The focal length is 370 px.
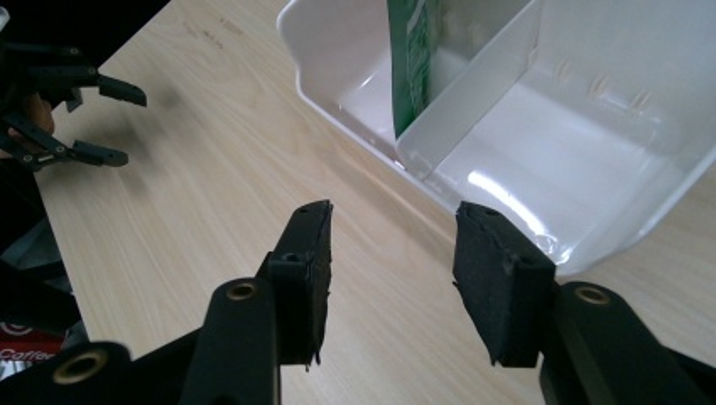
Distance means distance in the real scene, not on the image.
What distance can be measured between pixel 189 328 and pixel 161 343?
0.091 feet

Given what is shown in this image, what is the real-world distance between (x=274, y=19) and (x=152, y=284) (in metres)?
0.294

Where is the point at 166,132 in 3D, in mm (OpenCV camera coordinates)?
(-201, -74, 385)

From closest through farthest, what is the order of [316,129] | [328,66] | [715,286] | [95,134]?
1. [715,286]
2. [328,66]
3. [316,129]
4. [95,134]

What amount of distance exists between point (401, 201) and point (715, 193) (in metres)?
0.177

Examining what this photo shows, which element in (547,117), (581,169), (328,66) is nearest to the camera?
(581,169)

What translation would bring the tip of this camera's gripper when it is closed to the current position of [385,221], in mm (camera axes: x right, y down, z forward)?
(11, 7, 148)

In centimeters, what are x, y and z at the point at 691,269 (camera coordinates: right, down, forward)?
(17.5, 3.5, 19.1)

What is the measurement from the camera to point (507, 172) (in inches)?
9.57

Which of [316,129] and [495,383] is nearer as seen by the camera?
[495,383]

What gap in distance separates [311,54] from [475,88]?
0.398 feet

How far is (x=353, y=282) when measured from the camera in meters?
0.251

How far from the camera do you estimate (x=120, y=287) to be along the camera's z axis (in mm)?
322

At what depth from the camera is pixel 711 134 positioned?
0.607 feet

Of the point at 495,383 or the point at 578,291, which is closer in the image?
the point at 578,291

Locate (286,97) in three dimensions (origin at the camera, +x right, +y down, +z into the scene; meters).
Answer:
(-0.067, -0.098, 0.343)

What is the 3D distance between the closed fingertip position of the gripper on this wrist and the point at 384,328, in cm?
14.1

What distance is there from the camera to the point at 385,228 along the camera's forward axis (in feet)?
0.847

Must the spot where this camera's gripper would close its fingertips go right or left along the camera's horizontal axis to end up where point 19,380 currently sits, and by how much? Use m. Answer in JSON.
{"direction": "left", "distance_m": 0.056}

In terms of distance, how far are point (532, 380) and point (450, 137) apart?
0.499 feet

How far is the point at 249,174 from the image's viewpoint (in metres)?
0.321

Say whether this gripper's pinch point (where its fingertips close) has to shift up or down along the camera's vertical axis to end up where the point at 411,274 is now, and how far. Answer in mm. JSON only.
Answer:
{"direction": "down", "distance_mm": 41}

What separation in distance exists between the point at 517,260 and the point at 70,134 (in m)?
0.548

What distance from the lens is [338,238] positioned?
0.268m

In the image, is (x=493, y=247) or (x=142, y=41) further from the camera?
(x=142, y=41)

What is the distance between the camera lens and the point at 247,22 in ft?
1.346

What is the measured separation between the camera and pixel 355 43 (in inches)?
11.43
